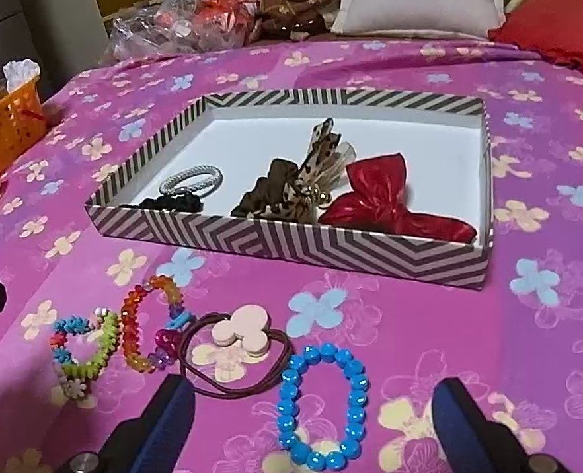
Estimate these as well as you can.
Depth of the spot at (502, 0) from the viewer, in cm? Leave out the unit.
75.1

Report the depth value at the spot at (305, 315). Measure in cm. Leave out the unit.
24.3

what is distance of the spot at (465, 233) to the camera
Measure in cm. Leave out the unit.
25.3

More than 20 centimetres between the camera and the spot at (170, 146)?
yes

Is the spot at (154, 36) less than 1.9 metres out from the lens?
yes

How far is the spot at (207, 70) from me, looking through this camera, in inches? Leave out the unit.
28.1

